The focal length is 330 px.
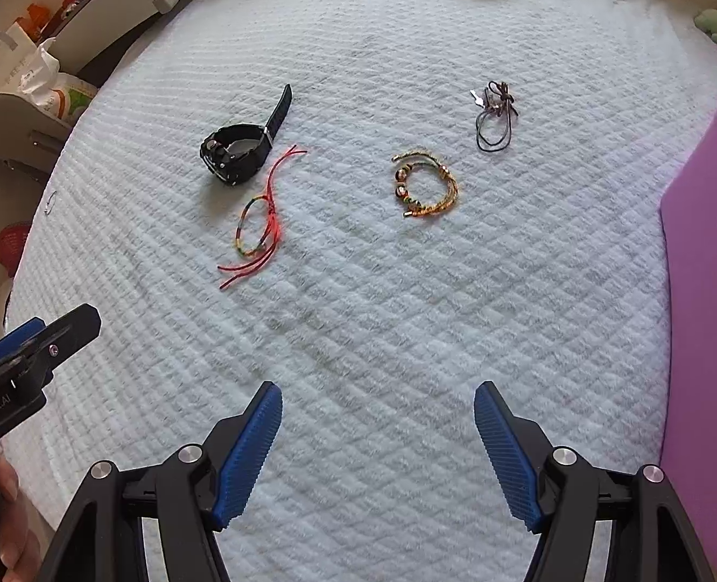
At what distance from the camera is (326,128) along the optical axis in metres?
0.29

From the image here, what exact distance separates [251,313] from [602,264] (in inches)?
11.04

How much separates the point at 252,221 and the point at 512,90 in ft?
0.94

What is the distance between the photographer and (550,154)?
24.0 cm

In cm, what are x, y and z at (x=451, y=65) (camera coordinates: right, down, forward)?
(9.7, -24.9, 29.0)

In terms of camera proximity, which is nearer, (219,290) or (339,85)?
(219,290)

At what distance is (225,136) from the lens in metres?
0.29

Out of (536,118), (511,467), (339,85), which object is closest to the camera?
(511,467)

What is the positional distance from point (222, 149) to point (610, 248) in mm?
345

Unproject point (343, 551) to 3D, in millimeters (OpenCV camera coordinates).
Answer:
(-14, 190, 188)

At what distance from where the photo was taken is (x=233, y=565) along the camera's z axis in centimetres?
19.5

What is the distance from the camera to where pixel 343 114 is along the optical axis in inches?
11.60

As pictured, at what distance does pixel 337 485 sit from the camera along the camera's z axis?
0.667 feet

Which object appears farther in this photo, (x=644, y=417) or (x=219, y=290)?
(x=219, y=290)

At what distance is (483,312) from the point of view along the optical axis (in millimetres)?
217

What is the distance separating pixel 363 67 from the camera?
313mm

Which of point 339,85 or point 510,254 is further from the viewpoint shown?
point 339,85

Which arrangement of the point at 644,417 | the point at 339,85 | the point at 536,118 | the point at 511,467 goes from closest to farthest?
the point at 511,467
the point at 644,417
the point at 536,118
the point at 339,85

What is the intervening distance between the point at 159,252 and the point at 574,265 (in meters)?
0.38

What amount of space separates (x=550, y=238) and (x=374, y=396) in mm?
176

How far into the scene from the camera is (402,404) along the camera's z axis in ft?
0.69

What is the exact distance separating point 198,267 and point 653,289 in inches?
15.61

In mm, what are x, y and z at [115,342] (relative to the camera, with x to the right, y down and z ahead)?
(-263, 50, 283)
